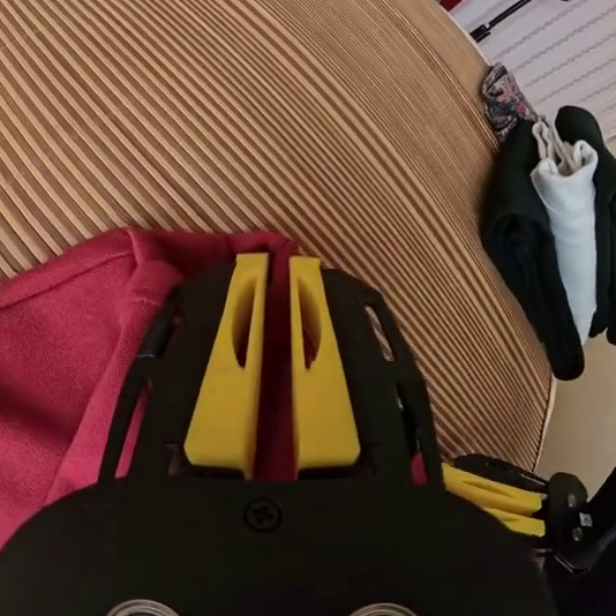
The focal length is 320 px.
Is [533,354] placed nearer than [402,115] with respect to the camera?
No

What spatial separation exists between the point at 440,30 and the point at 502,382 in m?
0.62

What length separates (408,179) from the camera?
27.6cm

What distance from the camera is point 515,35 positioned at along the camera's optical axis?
1.22m

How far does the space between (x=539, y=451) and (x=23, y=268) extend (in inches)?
22.81

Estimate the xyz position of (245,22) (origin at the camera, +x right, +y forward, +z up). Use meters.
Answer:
(-0.048, 0.200, 0.237)

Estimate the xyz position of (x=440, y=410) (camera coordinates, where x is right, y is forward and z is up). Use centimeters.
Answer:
(11.0, 25.5, -8.6)

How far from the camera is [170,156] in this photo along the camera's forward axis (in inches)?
6.14

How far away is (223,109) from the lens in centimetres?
17.6

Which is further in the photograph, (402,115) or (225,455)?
(402,115)

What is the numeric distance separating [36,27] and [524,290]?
1.784ft

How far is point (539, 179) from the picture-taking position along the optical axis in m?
0.32

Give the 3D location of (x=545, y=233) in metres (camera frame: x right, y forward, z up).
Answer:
(0.277, 0.316, 0.075)

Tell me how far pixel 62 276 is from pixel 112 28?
0.568 feet

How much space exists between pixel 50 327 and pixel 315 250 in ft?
0.51

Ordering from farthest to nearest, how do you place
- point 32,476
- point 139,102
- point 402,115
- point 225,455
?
1. point 402,115
2. point 139,102
3. point 32,476
4. point 225,455

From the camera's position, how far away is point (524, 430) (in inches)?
13.87

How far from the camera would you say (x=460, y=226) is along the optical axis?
0.32 m

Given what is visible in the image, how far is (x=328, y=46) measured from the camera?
251mm

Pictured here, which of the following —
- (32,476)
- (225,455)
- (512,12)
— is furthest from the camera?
(512,12)

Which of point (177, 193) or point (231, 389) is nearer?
point (231, 389)

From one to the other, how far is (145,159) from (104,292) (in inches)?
3.00

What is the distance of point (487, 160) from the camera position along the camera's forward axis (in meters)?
0.40
